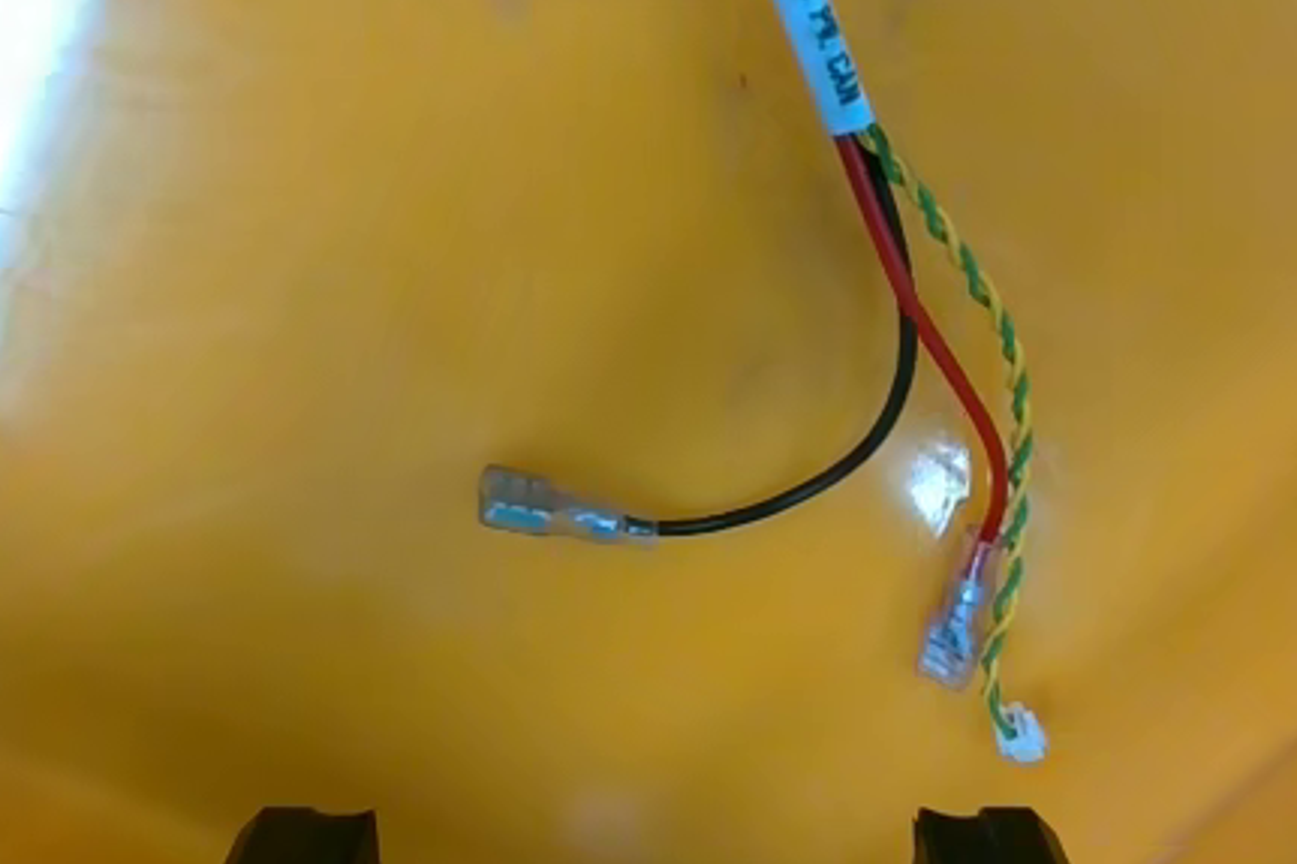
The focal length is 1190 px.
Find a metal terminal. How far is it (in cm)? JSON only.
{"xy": [504, 498], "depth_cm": 14.6}
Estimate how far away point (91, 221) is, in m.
0.127
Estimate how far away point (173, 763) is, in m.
0.164
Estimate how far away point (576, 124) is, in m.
0.126
